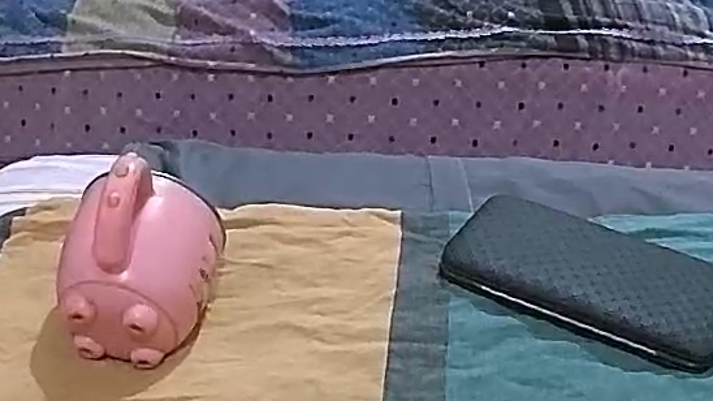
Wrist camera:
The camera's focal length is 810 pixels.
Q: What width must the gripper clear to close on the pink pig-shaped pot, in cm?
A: 7.1
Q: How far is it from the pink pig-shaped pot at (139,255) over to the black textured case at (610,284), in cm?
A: 23.1
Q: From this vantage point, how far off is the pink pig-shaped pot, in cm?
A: 34.4
